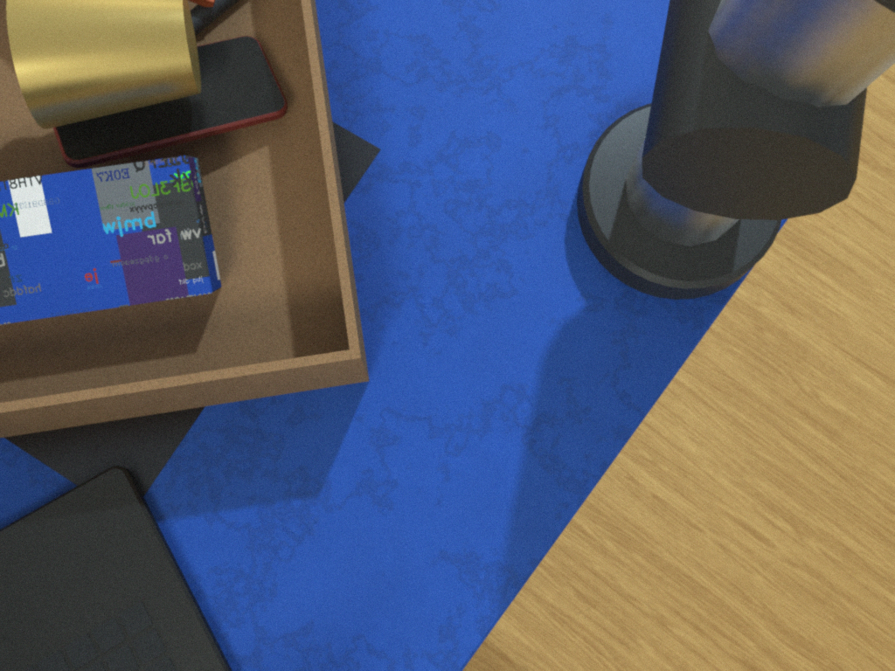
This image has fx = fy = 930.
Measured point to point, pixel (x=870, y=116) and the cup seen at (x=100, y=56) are 50.4 inches apart.
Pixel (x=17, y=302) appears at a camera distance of 23.9 inches.
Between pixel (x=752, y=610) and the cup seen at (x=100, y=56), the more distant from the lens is pixel (x=752, y=610).
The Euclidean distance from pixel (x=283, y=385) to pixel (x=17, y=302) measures 7.2 inches.
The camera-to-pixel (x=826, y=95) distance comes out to 16.7 inches.
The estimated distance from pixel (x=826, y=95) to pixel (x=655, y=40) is 12.0 inches.
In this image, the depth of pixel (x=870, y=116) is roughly 58.0 inches.
